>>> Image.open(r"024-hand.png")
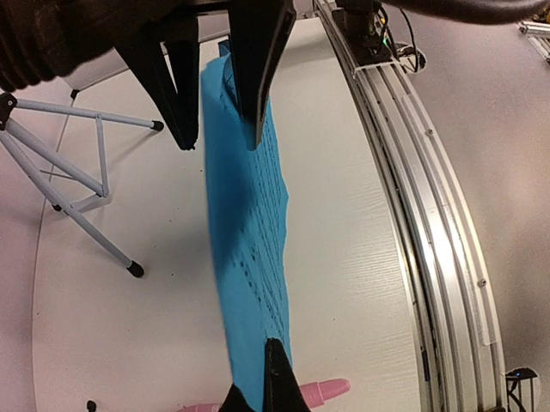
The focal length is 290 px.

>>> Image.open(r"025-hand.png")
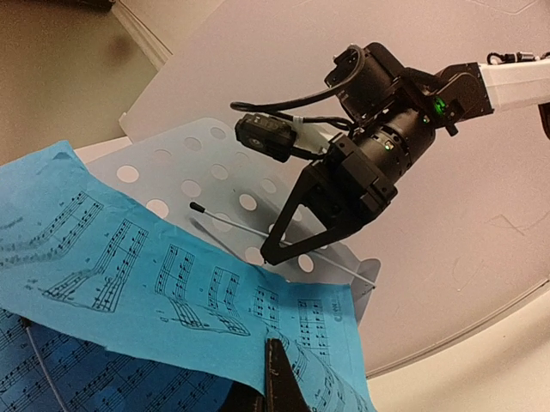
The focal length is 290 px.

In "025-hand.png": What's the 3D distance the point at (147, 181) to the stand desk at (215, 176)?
7.3 centimetres
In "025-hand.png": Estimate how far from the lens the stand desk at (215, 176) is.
28.9 centimetres
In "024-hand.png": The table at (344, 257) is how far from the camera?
38.1 centimetres
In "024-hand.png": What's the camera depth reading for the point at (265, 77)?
11.7 centimetres
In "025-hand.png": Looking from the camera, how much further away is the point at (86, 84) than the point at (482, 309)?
22.1 centimetres
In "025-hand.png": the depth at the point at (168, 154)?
26.8 centimetres
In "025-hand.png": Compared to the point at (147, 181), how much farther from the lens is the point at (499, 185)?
24.6 centimetres
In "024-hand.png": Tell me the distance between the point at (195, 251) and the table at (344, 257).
21.8 centimetres
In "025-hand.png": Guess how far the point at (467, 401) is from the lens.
39.4 centimetres
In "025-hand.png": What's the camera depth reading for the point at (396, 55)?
47.5 centimetres
